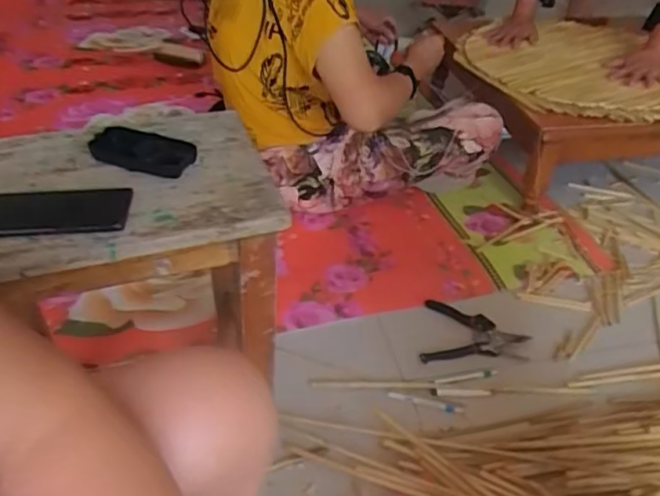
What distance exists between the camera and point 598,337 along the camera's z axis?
1116 mm

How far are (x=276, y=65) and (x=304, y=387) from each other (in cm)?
58.7

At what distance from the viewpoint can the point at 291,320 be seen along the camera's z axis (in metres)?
1.133

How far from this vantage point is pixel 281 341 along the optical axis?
3.520 feet

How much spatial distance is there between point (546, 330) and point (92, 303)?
82.9cm

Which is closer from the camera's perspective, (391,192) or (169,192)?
(169,192)

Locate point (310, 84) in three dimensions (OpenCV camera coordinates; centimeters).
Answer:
(-3.6, -30.4, 112.8)

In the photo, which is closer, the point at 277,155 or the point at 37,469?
the point at 37,469

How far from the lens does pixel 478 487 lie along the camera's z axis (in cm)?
84.7

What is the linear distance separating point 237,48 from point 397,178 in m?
0.417

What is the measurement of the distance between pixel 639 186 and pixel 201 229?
1352 millimetres

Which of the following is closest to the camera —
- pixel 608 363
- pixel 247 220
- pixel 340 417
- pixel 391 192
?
pixel 247 220

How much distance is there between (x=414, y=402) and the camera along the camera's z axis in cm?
98.1

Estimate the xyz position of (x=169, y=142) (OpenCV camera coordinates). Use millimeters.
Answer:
(-176, -116, 665)

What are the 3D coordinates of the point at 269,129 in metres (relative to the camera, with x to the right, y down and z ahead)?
(-0.125, -0.243, 1.250)

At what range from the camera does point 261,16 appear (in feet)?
3.589

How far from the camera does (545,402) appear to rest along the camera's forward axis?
1003 mm

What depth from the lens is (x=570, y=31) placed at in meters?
1.671

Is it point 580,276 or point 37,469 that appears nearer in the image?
point 37,469

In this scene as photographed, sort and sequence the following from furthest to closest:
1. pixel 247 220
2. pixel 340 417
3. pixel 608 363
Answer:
pixel 608 363 > pixel 340 417 > pixel 247 220

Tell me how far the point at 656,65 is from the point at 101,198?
136.9cm

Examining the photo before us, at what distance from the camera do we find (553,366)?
1064 mm

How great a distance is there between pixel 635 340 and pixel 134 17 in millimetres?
2041
